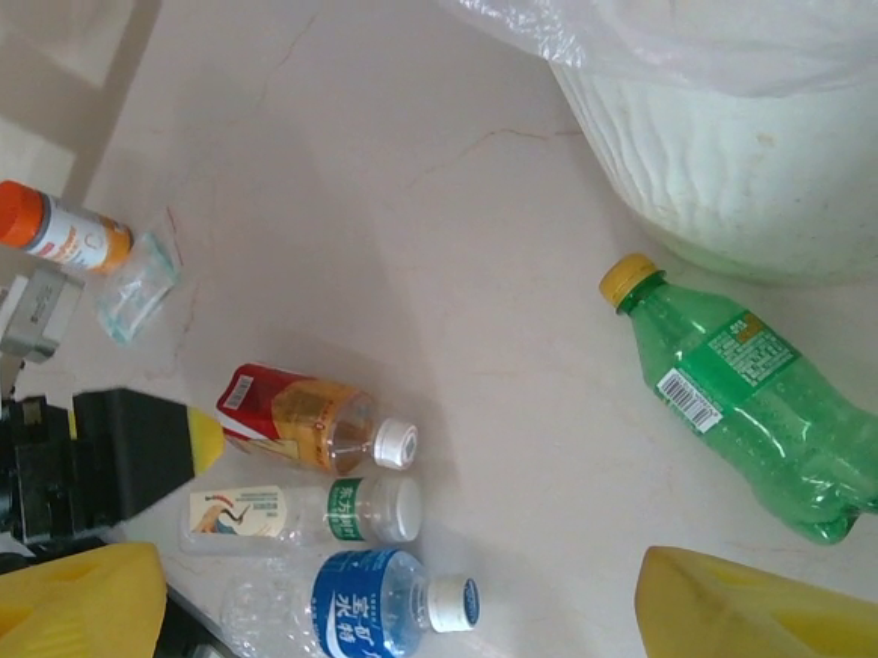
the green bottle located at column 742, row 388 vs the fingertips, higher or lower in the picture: Higher.
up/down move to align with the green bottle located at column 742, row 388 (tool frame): Down 2.2 in.
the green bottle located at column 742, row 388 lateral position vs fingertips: Right 6.0 in.
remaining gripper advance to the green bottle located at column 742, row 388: 6.4 in.
